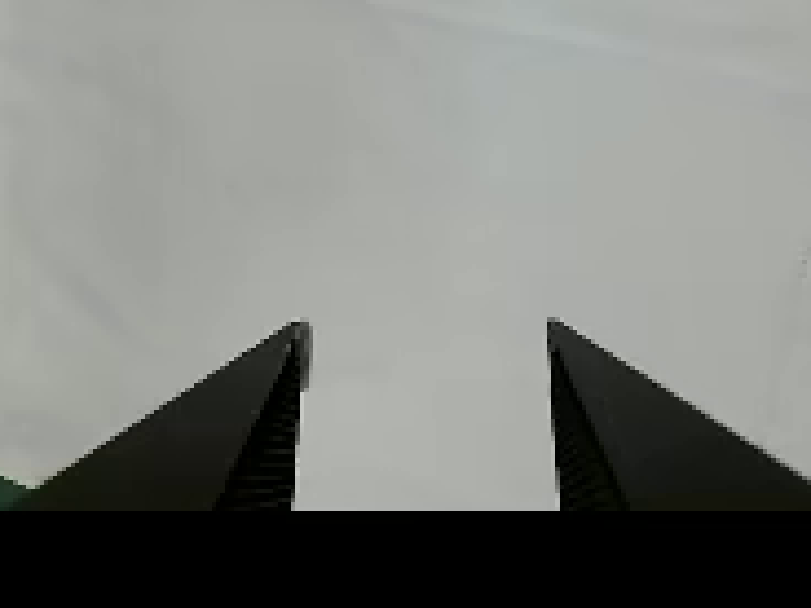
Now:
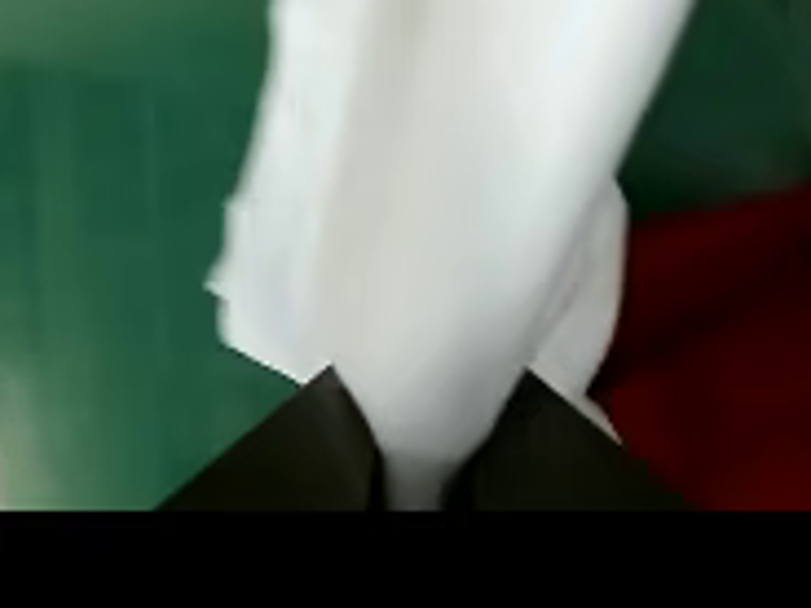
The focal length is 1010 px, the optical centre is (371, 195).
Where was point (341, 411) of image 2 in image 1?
on the gripper
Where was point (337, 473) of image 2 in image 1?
on the gripper
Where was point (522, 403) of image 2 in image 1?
on the gripper
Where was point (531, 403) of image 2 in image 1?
on the gripper
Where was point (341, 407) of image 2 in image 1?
on the gripper
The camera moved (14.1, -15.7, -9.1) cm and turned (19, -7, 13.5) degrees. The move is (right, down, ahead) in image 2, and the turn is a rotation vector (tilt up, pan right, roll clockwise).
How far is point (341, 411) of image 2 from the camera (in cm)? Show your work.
In image 1: it moves with the camera, so can't triangulate
Estimated depth ≈ 13.0 cm
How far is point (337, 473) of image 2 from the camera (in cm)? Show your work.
In image 1: it moves with the camera, so can't triangulate
Estimated depth ≈ 11.5 cm
